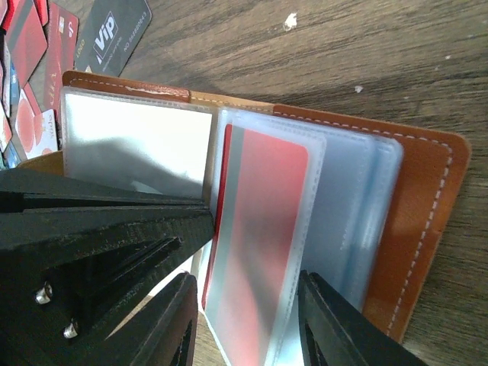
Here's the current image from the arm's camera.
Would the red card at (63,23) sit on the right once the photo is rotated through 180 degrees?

yes

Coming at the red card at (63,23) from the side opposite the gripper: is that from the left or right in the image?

left

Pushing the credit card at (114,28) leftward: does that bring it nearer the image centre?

no

